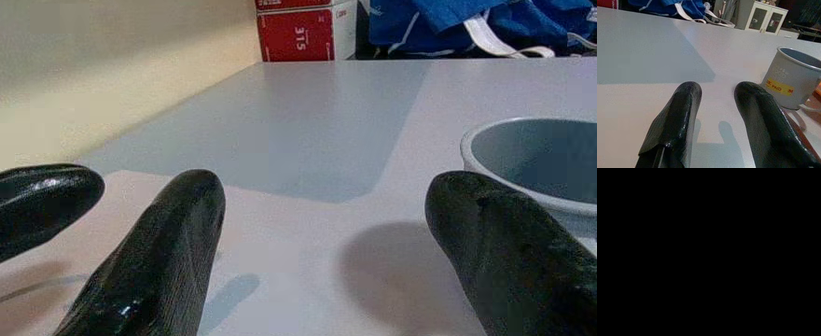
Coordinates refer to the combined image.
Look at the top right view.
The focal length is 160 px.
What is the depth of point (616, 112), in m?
0.168
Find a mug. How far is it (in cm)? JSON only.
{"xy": [793, 80], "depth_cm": 24.5}
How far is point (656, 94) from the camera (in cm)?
21.0
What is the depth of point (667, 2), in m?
0.680
